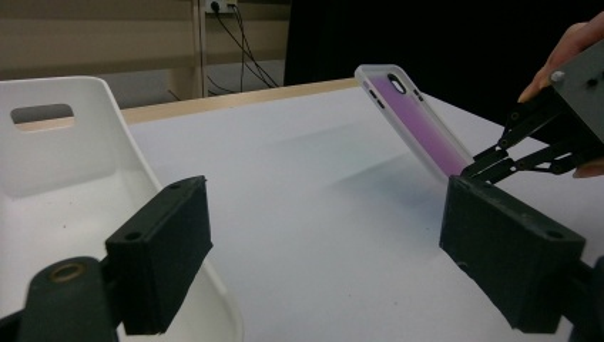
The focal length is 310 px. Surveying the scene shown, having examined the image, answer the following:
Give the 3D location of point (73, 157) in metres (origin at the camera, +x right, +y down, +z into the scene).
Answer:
(-0.199, -0.011, 0.268)

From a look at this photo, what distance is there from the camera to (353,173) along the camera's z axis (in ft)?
1.21

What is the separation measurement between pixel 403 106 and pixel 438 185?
114mm

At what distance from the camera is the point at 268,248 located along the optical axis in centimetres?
25.7

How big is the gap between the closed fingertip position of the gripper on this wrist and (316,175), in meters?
0.24

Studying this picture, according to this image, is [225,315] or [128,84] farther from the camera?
[128,84]

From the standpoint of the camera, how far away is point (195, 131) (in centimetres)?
39.8

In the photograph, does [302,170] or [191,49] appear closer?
[302,170]

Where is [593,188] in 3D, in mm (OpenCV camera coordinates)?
(392, 25, 410)

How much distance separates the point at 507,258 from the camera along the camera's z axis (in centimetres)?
7.3

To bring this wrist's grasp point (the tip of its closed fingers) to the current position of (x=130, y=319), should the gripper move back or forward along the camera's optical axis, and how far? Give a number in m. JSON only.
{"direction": "back", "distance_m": 0.046}

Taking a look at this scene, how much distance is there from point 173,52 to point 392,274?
1.55 metres

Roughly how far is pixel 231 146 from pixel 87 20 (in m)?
1.25

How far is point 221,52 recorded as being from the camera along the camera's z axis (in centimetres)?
163.9

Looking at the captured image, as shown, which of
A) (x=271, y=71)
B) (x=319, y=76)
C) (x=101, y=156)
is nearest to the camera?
(x=101, y=156)

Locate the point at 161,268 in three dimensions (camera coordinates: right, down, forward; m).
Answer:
(-0.031, 0.022, 0.069)

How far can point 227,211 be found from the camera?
28.6cm

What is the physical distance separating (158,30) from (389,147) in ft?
4.48

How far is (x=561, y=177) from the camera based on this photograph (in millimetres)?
424

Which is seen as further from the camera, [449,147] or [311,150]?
[311,150]

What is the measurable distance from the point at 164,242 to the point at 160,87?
2.30 m

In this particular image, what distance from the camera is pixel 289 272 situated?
0.24 m

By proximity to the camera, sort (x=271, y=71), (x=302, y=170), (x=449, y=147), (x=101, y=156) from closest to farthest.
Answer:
(x=101, y=156) → (x=449, y=147) → (x=302, y=170) → (x=271, y=71)

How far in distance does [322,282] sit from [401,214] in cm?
12.3

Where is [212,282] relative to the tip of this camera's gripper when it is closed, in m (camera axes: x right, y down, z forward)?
(-0.043, 0.035, 0.002)

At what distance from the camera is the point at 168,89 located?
81.39 inches

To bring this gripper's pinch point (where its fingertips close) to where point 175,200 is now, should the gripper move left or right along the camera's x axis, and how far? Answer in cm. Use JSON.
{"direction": "left", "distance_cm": 4.2}
